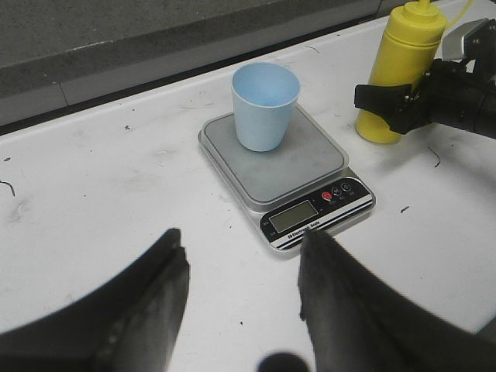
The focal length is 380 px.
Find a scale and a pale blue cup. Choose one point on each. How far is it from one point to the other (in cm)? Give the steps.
Scale: at (295, 187), depth ≈ 42.7 cm
Pale blue cup: at (266, 88), depth ≈ 44.0 cm
Offset across the image ≈ 11.9 cm
Depth offset = 44.0 − 42.7 = 1.3 cm
Straight-line distance = √(offset across the image² + depth offset²) = √(11.9² + 1.3²) = 12.0 cm
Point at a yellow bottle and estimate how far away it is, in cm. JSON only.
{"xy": [412, 36], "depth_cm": 40.6}
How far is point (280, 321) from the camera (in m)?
0.37
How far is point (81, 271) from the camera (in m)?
0.39
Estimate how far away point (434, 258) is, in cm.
42.1
